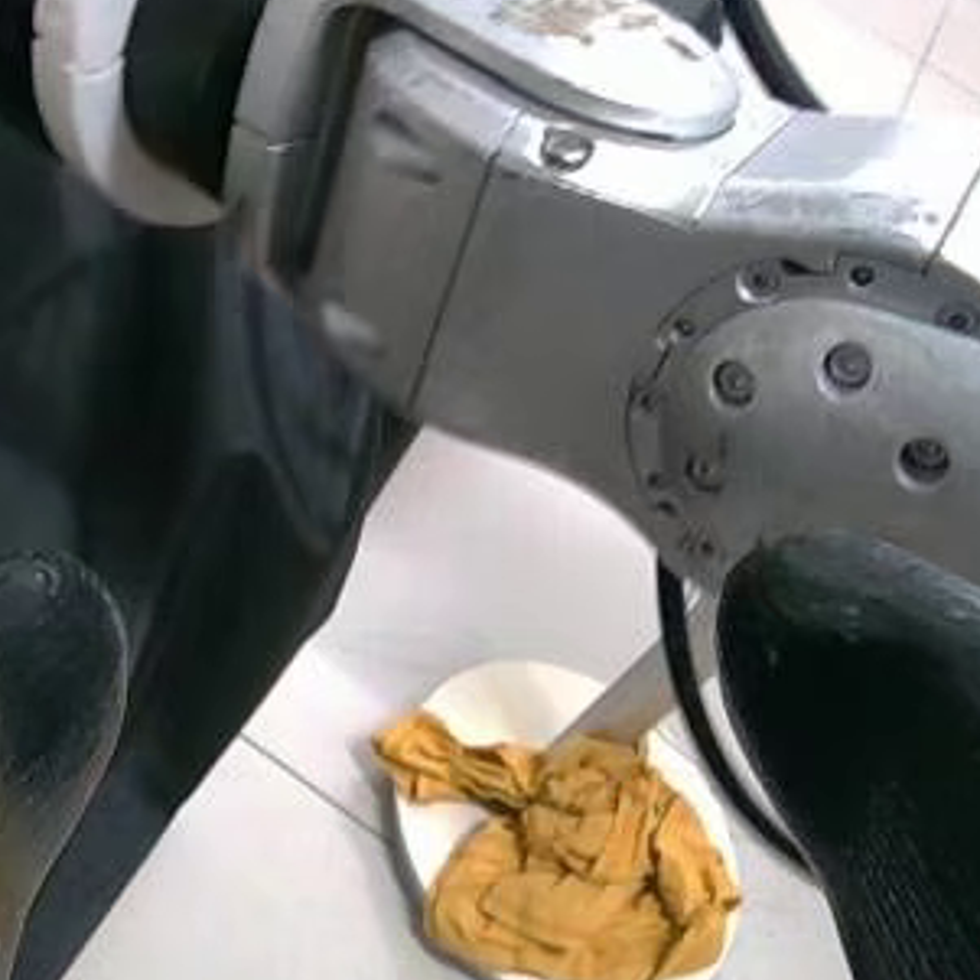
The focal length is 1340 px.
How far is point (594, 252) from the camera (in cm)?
14.5
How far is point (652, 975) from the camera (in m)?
0.88
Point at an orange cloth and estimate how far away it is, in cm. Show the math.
Location: (594, 883)
Endpoints: (533, 972), (568, 743)
Size in the image = sqrt((568 - 533)^2 + (972 - 743)^2) = 232 px
Physical size ≈ 15.2 cm
Depth = focal length * physical size / size in the image = 1340 * 15.2 / 232 = 87.8 cm
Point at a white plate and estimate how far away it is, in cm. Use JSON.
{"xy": [512, 698], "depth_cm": 95.5}
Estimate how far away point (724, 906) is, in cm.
90.4
